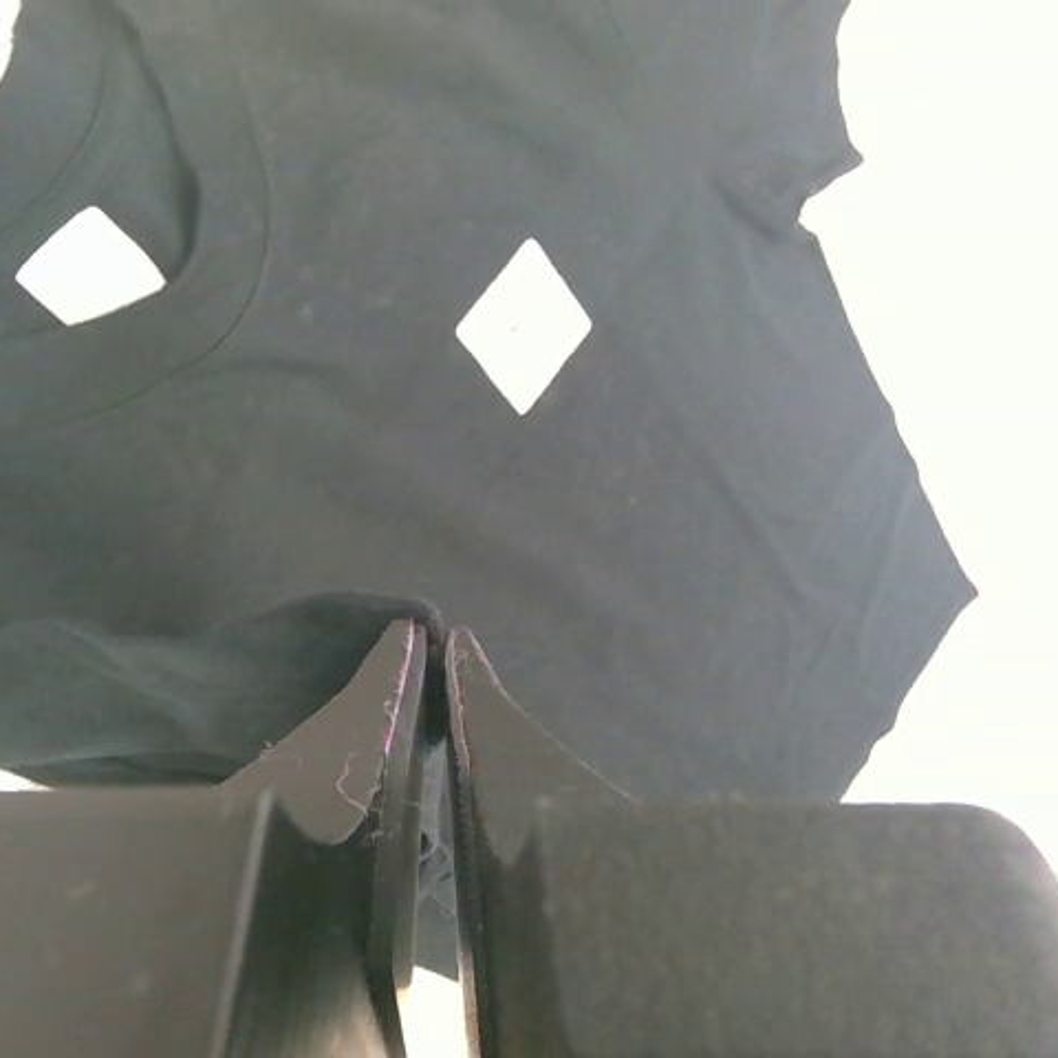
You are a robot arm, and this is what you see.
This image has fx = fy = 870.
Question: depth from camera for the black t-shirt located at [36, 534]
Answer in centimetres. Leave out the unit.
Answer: 25.9

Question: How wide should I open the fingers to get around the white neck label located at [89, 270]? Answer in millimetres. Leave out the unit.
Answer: 31

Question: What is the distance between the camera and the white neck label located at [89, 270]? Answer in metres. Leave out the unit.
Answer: 0.248

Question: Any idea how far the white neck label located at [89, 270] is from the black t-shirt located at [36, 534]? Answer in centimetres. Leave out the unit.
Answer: 8.0

